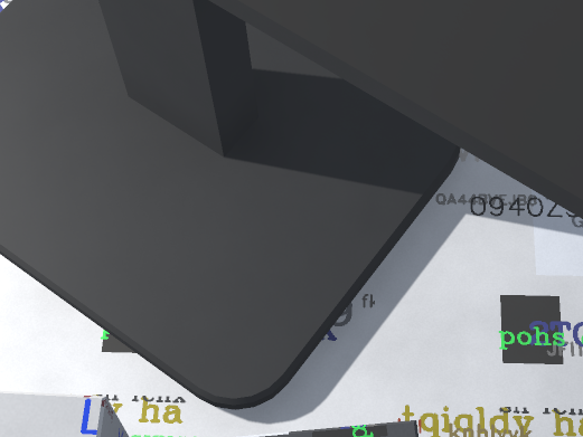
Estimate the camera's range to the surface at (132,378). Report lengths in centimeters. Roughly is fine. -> 50
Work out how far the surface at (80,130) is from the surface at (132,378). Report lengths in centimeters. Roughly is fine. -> 12
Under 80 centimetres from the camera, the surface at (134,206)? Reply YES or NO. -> YES
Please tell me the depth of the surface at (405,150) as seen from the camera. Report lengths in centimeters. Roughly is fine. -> 53
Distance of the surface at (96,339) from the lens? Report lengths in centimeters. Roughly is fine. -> 51
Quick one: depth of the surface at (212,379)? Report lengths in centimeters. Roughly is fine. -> 49
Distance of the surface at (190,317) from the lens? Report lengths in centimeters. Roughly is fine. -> 50
